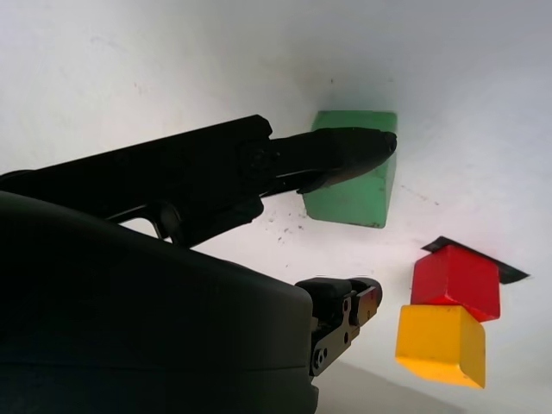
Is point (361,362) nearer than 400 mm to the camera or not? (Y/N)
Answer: N
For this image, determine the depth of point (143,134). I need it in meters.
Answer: 0.282 m
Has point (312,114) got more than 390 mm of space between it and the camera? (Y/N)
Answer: N
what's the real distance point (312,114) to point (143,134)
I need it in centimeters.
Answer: 15.3 cm
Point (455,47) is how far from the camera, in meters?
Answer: 0.151 m
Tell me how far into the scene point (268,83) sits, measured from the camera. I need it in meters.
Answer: 0.200 m
